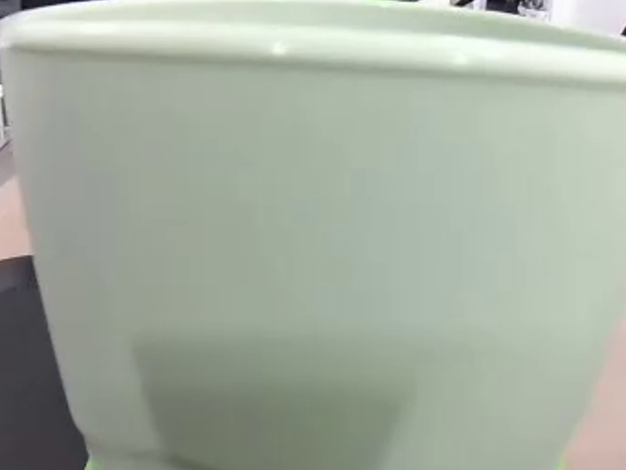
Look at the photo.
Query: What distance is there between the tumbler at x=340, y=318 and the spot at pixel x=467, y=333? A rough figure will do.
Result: Around 12 millimeters.
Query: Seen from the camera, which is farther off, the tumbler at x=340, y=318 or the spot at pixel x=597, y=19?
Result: The spot at pixel x=597, y=19.
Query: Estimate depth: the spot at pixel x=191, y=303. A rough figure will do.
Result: Around 60 millimeters.
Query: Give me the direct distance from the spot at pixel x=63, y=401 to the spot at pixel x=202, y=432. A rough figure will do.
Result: Around 218 millimeters.
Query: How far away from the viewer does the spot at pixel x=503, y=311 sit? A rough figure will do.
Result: Around 61 millimeters.
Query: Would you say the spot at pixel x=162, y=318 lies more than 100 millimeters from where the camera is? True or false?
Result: False.
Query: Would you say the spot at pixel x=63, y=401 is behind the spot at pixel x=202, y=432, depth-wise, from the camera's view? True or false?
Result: True.
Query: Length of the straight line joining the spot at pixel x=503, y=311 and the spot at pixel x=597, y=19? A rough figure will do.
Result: Around 4350 millimeters.
